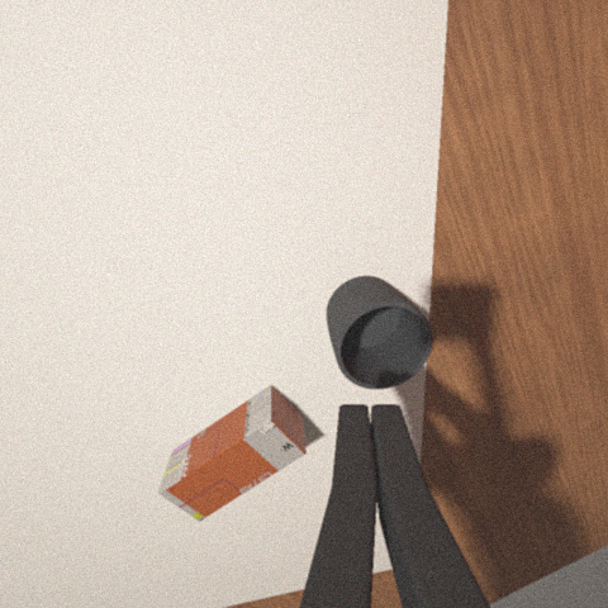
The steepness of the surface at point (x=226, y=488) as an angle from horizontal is 0 deg.
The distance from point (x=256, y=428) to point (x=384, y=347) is 0.088 m.
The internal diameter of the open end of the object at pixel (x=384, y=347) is 0.046 m.
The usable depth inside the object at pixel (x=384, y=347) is 0.038 m.
